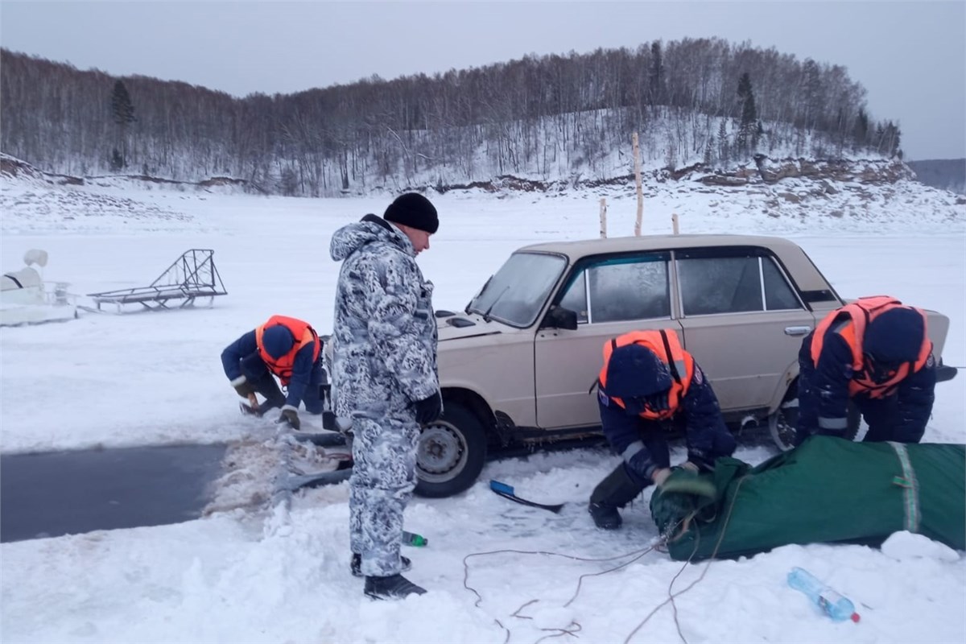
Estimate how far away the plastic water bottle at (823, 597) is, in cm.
302.1
